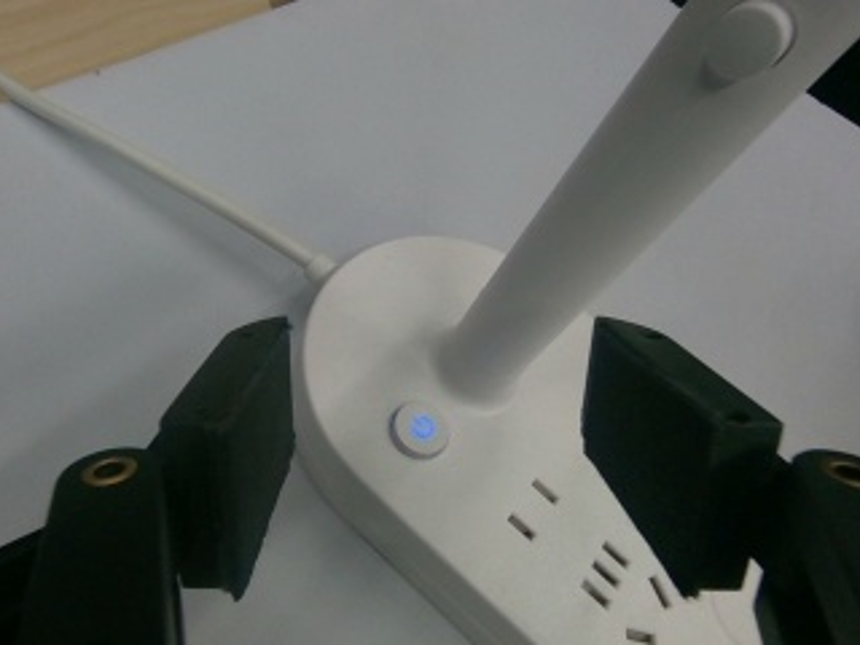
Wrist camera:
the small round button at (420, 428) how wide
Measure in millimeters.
15 millimeters
